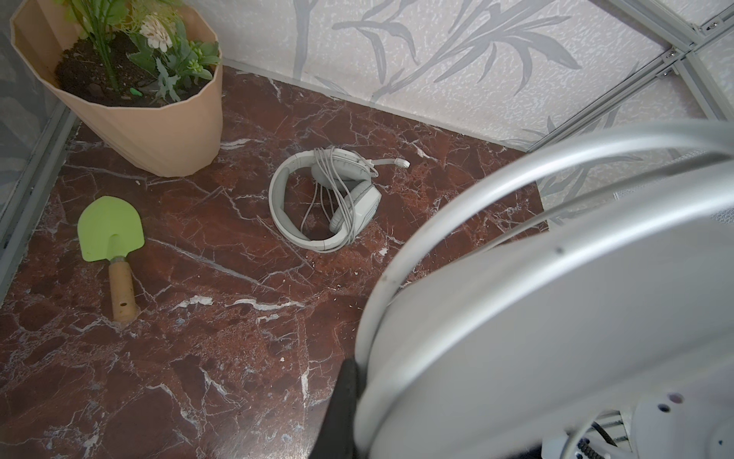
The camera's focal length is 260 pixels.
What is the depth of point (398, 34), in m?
0.560
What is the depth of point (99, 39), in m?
0.312
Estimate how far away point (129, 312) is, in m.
0.346
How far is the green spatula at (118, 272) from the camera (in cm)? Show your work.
True size ≈ 19.6 cm
Opposite edges: (103, 196), (128, 323)
Size in pixels = √((128 − 103)² + (323 − 196)²) = 129 px
Depth = focal length × true size / size in pixels = 260 × 19.6 / 129 = 39.5 cm
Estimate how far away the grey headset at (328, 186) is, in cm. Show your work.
True size ≈ 19.3 cm
Opposite edges: (290, 241), (353, 152)
Size in pixels = √((353 − 290)² + (241 − 152)²) = 109 px
Depth = focal length × true size / size in pixels = 260 × 19.3 / 109 = 46.0 cm
